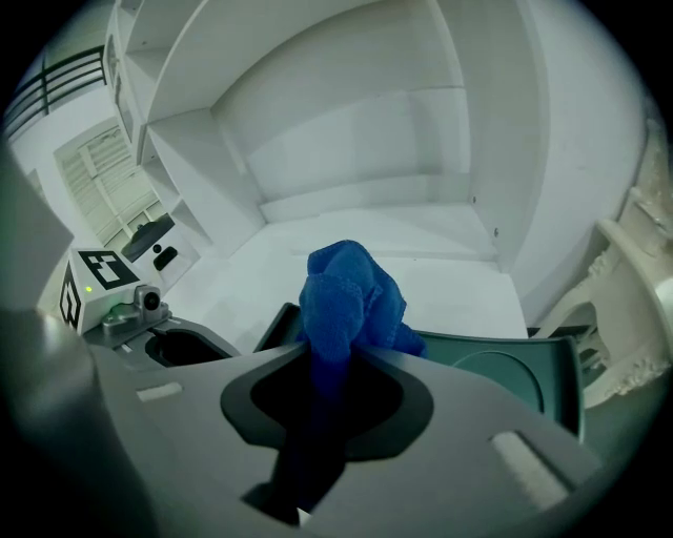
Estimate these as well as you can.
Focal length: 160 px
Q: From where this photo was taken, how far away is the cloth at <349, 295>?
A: approx. 9.7 cm
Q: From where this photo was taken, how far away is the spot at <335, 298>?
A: approx. 9.5 cm
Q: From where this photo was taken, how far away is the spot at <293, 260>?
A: approx. 35.3 cm
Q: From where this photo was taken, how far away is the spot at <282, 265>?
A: approx. 35.4 cm
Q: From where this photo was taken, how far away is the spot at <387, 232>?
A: approx. 30.2 cm
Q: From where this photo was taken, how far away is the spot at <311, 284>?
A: approx. 10.4 cm
